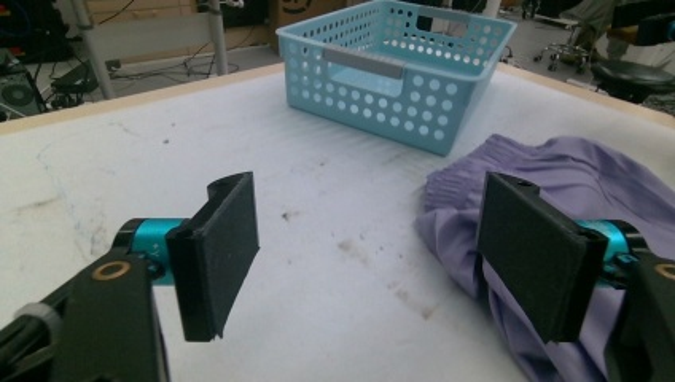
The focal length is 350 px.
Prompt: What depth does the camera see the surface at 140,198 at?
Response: 263 millimeters

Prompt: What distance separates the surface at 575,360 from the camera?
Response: 159 millimeters

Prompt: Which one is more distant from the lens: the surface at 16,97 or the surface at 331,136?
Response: the surface at 16,97

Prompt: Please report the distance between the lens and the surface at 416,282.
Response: 221 millimeters

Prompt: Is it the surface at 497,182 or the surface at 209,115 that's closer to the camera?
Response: the surface at 497,182

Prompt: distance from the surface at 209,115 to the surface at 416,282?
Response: 281 millimeters

